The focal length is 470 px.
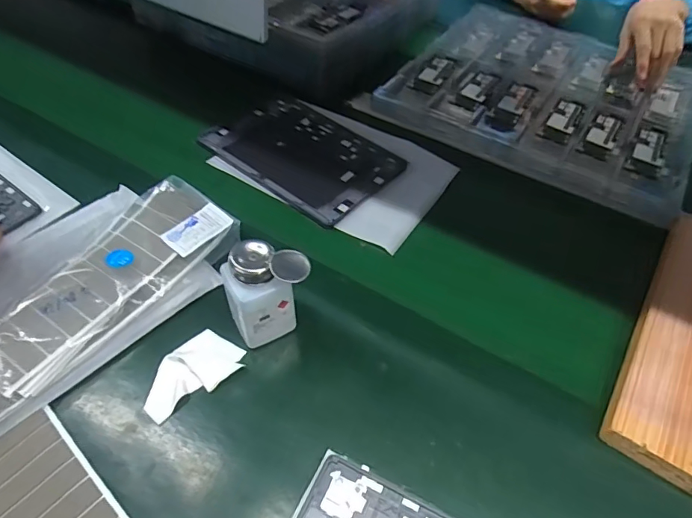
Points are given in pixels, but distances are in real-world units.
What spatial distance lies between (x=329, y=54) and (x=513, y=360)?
513 mm

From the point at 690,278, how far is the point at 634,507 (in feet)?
0.87

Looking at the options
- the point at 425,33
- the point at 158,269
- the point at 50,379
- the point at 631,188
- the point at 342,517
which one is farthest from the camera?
the point at 425,33

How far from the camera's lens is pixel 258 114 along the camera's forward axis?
72.0cm

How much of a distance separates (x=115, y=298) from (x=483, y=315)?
1.213 ft

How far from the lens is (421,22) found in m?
0.88

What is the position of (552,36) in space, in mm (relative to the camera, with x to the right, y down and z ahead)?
(391, -421, 893)

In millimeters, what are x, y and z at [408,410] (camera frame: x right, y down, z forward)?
(56, 137, 424)

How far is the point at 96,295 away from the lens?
451 millimetres

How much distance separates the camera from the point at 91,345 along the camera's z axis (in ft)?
1.44

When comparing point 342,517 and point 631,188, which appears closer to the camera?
point 342,517

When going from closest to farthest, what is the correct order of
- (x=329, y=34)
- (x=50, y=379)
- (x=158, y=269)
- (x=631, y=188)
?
(x=50, y=379) < (x=158, y=269) < (x=631, y=188) < (x=329, y=34)

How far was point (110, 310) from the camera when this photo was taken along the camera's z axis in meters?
0.45

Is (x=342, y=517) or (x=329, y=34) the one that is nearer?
(x=342, y=517)

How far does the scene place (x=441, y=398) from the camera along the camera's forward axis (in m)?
0.43

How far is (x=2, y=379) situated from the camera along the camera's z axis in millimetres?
394

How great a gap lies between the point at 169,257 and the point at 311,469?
0.25 meters

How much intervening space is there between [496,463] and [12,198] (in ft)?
1.96

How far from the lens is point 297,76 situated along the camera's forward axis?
2.390ft

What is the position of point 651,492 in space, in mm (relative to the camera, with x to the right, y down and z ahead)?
(252, 193, 389)

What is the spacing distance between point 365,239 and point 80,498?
36.6cm

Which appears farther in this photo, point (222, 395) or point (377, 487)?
point (222, 395)

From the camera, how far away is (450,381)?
444mm
